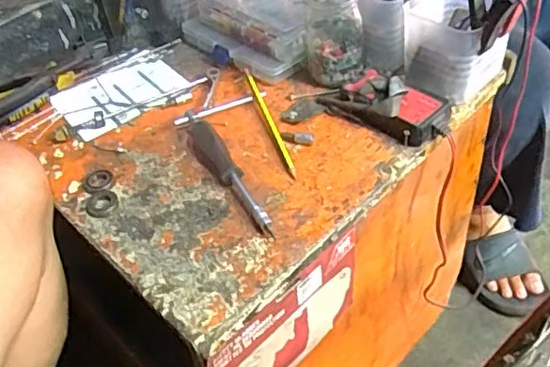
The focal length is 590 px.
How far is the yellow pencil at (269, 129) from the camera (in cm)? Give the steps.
Opposite edges: (244, 68), (295, 179)
Real size across the view ≈ 13.1 cm
Size in the image = √((295 - 244)² + (179 - 68)²) = 122 px
Depth = focal length · real size / size in the image = 590 · 13.1 / 122 = 63.4 cm
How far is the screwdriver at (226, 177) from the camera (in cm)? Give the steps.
Opposite edges: (190, 121), (271, 237)
Real size across the view ≈ 13.9 cm
Size in the image = √((271 - 190)² + (237 - 121)²) = 141 px
Depth = focal length · real size / size in the image = 590 · 13.9 / 141 = 58.2 cm
